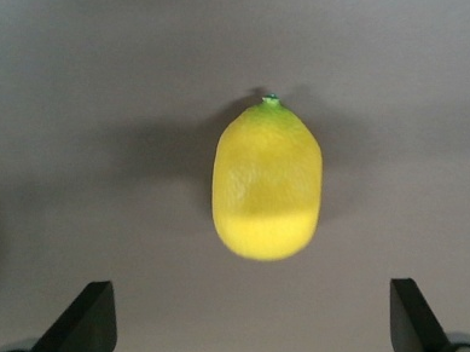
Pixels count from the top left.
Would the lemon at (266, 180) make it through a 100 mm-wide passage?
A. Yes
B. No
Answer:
A
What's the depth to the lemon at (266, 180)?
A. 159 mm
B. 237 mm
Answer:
B
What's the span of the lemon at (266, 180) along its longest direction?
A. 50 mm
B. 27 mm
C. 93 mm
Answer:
C
